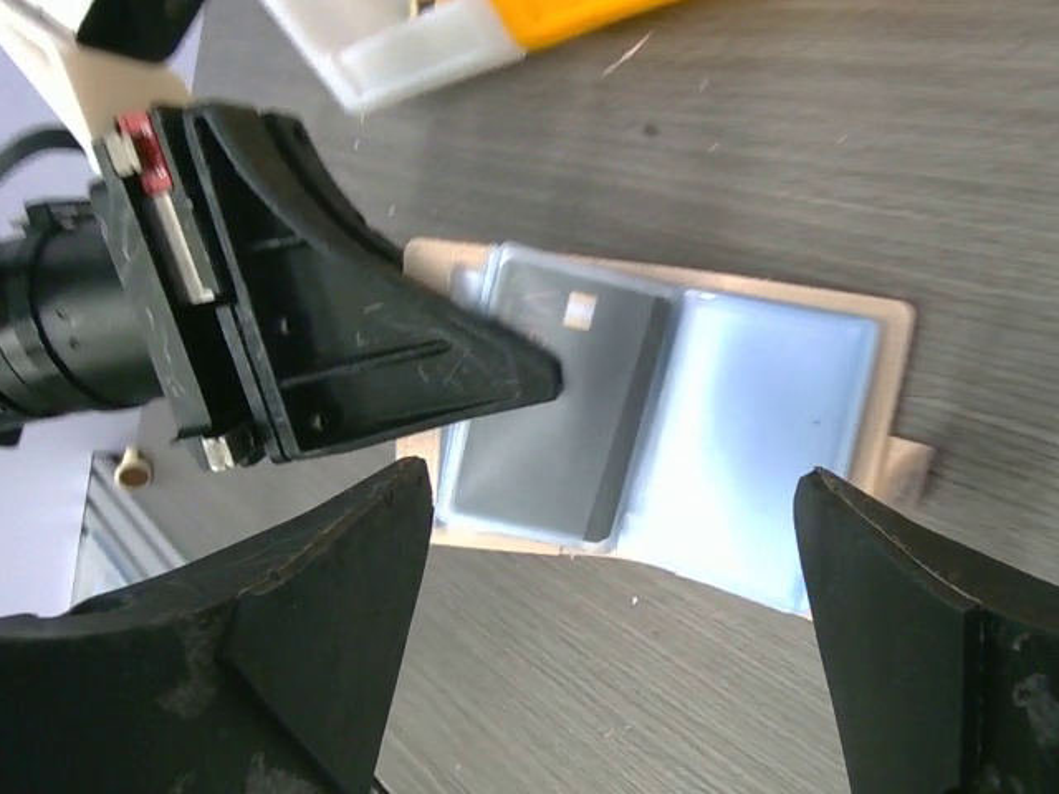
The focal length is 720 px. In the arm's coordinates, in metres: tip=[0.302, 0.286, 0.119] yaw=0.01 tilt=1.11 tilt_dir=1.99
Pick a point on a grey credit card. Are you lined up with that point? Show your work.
Grey credit card: at (546, 454)
Where the gripper would land if lowered vertically: (820, 472)
Error right in the image ≈ -0.070 m
Error up in the image ≈ 0.006 m
Image right, in the arm's axes = (cos(yaw), sin(yaw)) = (cos(0.01), sin(0.01)) = (1.000, 0.010)
Image up, in the arm's axes = (-sin(yaw), cos(yaw)) = (-0.010, 1.000)
Move = error right * image right + error up * image up = -0.070 * (1.000, 0.010) + 0.006 * (-0.010, 1.000) = (-0.070, 0.005) m
Target = tip + move = (0.302, 0.286) + (-0.070, 0.005) = (0.232, 0.291) m
Length of the move = sqrt((-0.070)^2 + 0.005^2) = 0.070 m
Lined up (within 0.02 m)? 0.070 >= 0.02, so no
